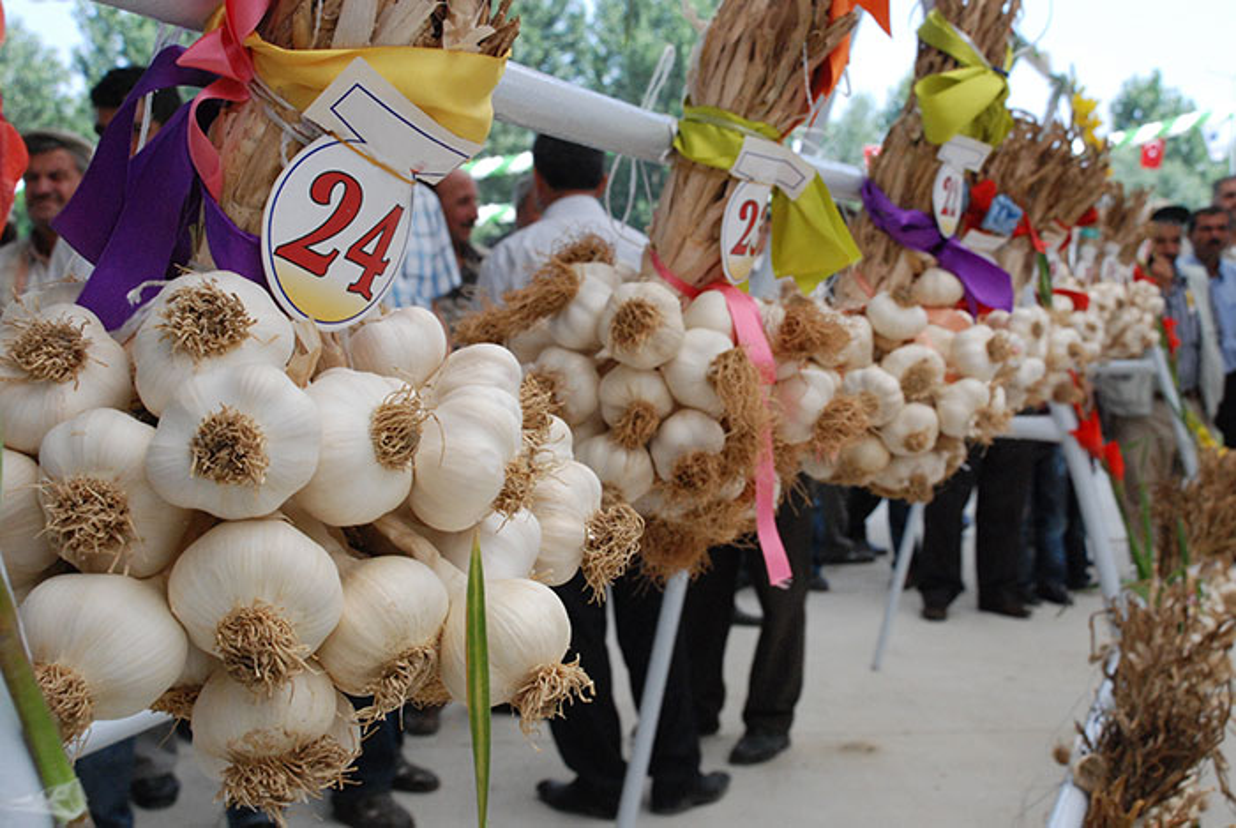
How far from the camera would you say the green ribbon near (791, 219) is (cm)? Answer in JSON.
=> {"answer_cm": 111.2}
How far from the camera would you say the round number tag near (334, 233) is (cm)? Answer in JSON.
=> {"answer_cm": 71.6}
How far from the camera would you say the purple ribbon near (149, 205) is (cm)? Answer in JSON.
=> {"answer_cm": 71.1}
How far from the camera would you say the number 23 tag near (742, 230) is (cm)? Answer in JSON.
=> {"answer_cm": 104.6}
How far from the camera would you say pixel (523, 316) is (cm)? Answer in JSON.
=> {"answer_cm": 99.3}
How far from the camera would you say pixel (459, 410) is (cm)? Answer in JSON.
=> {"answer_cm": 70.3}
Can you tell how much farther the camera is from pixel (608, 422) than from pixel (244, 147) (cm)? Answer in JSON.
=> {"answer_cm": 27.8}
